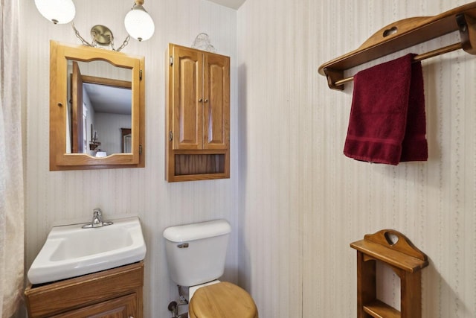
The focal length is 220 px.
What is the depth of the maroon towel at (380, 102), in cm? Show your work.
Endpoints: (397, 58), (396, 165)
Actual span ≈ 36.9 cm
Span in the image = √((397 − 396)² + (165 − 58)²) = 107 px
Distance = focal length × actual span ÷ span in the image = 220 × 36.9 ÷ 107 = 75.9 cm
